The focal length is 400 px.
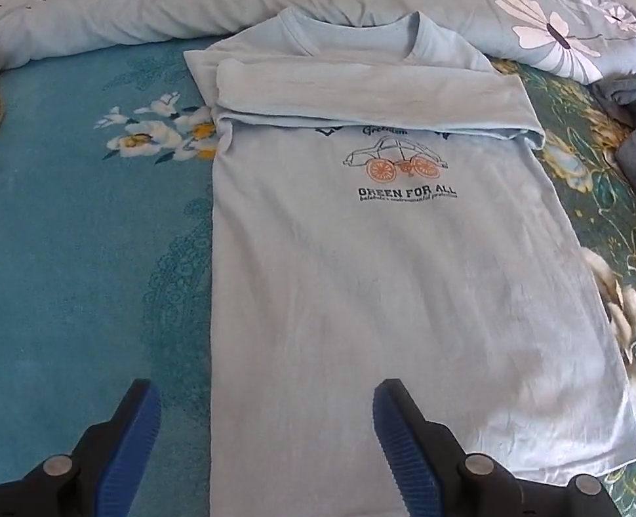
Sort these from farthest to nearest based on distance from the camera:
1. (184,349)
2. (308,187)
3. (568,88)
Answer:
1. (568,88)
2. (308,187)
3. (184,349)

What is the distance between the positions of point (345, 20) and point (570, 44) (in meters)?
0.344

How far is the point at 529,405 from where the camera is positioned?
242 mm

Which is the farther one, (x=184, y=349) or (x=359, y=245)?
(x=359, y=245)

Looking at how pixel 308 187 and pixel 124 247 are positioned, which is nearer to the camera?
pixel 124 247

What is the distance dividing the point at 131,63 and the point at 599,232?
0.538m

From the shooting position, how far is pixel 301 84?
361mm

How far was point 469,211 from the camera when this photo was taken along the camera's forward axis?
32.9 centimetres

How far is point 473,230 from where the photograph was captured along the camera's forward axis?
319mm

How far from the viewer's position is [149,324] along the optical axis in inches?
9.95

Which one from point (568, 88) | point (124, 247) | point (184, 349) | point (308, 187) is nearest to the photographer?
point (184, 349)

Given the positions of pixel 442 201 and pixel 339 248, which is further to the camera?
pixel 442 201

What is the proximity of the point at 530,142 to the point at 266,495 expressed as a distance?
15.69 inches

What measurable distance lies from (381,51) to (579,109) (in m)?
0.297

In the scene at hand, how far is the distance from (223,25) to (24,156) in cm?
26.2

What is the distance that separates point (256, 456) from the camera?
21.5 cm

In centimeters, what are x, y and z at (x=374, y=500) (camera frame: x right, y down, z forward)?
(3.8, 14.2, 20.8)

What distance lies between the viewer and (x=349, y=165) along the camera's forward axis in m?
0.333

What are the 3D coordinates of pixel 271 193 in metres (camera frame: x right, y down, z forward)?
(-0.036, -0.051, 0.309)

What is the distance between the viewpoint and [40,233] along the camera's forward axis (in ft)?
0.900

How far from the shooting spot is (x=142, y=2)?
1.231 feet

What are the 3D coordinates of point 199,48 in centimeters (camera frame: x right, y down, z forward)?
(-12.8, -24.6, 40.7)

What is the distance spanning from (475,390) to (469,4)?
480mm
